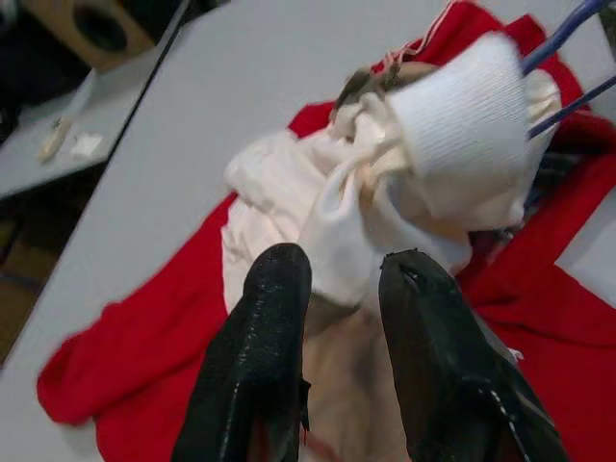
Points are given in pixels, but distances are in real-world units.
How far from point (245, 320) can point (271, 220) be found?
0.932 ft

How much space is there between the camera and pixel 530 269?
25.5 centimetres

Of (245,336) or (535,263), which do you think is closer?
(245,336)

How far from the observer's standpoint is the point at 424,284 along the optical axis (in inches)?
2.94

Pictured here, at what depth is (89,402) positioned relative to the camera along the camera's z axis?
35.8 cm

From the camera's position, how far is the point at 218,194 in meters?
0.475

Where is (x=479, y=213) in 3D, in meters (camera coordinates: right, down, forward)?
(0.054, -0.007, 0.129)

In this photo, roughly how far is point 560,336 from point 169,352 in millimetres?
306

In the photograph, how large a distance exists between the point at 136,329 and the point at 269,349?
14.87 inches

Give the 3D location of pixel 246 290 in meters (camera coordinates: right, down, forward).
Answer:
(-0.013, 0.011, 0.077)

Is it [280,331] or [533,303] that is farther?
[533,303]

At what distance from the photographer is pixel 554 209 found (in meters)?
0.267

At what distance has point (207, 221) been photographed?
44.3 cm

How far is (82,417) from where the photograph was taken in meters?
0.359

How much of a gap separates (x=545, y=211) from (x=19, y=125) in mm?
1243

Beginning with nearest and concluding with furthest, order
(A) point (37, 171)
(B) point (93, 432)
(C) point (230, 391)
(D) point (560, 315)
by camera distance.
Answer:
(C) point (230, 391), (D) point (560, 315), (B) point (93, 432), (A) point (37, 171)

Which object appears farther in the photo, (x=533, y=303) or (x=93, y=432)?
(x=93, y=432)

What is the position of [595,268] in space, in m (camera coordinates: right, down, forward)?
(0.177, 0.021, 0.248)

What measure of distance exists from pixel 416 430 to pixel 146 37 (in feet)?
3.247

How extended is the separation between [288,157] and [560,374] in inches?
10.66

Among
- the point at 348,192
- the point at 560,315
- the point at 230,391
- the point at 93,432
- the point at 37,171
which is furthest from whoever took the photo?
the point at 37,171

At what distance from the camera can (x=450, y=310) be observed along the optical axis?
6.9cm

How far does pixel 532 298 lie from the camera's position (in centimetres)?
24.8
